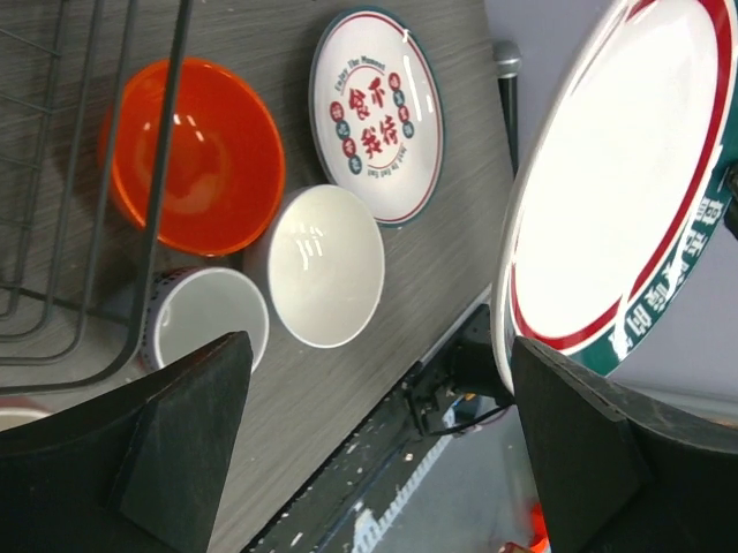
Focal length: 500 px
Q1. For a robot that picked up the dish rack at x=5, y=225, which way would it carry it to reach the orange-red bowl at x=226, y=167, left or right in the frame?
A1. right

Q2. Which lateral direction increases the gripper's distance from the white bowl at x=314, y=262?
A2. right

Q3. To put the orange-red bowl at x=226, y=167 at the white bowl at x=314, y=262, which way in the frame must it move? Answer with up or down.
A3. down

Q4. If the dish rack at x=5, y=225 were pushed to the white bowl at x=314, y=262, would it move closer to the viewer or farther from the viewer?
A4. farther

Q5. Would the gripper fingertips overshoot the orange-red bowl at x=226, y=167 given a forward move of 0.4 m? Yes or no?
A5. yes

